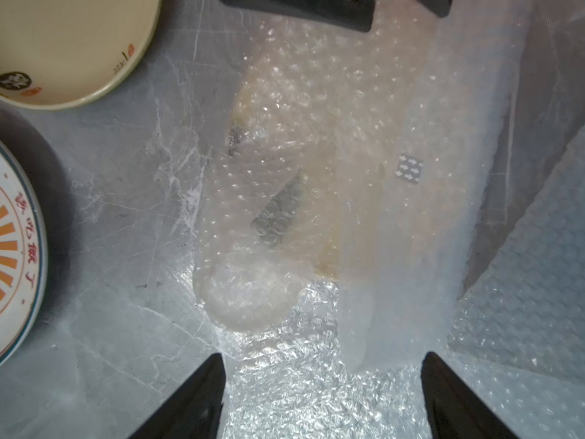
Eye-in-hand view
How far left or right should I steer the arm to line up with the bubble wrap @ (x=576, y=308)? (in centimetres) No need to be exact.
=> 18 cm right.
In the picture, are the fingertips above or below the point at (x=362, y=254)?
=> Below.
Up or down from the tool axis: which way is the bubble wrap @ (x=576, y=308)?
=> Down.
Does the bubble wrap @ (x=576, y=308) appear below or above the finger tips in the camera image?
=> Above.
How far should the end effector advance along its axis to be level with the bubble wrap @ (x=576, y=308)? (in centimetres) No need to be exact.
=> 7 cm forward.
